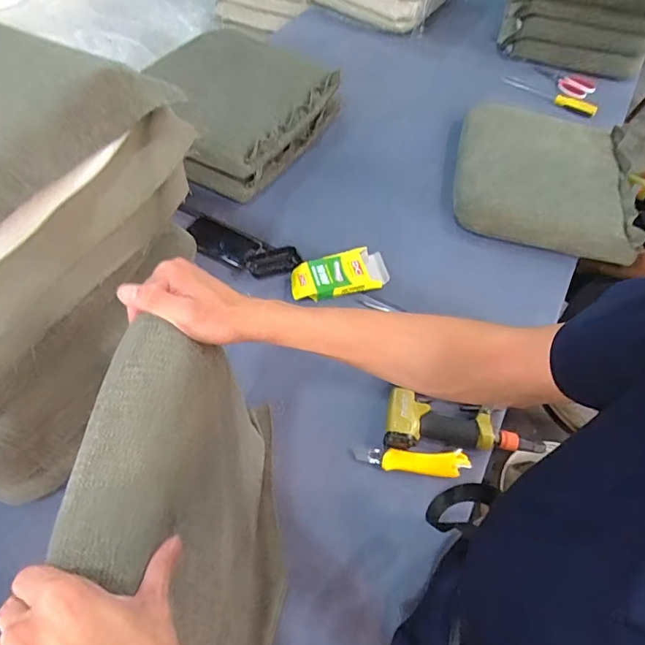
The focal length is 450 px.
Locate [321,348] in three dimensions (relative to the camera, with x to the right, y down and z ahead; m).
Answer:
(-0.001, 0.025, 0.427)

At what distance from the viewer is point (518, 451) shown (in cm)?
73.6

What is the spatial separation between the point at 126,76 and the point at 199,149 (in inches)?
16.90

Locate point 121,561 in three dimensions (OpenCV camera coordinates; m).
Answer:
(-0.128, 0.152, 0.289)

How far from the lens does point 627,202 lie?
1011 millimetres

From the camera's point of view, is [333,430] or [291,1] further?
[291,1]

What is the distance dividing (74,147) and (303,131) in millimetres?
677

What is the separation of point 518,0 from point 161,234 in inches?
54.37

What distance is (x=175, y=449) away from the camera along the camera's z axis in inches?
14.06

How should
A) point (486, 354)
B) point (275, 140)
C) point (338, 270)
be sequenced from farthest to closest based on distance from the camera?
point (275, 140)
point (338, 270)
point (486, 354)

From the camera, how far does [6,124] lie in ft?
1.459

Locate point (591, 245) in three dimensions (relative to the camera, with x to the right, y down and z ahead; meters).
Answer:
(0.571, -0.164, 0.957)

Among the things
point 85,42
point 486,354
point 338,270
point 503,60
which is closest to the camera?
point 486,354

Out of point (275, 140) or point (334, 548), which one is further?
point (275, 140)

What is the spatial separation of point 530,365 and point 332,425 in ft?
1.395

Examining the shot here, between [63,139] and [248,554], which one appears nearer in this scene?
[63,139]

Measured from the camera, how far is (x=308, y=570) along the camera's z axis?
0.651m

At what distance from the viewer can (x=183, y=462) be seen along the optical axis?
37.4 cm

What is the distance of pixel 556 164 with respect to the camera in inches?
40.47

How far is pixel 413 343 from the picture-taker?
1.331 ft

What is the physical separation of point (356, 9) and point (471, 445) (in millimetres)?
1687

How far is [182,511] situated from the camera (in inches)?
14.43

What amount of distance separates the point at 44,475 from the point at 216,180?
64.2 cm
